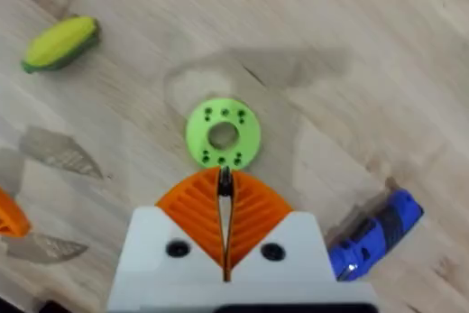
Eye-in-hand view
<question>How long is the yellow vegetable in reality? Tell me briefly.</question>
<answer>close to 9.3 centimeters</answer>
